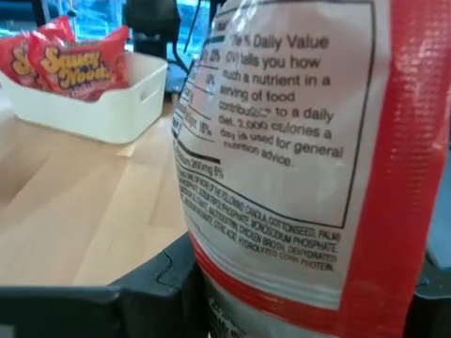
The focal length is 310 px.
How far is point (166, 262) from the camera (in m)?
0.069
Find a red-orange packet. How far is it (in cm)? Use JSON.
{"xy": [81, 67], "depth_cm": 39.7}
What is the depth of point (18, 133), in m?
0.397
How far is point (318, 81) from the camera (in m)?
0.053
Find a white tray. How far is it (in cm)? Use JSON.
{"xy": [110, 120], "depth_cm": 39.2}
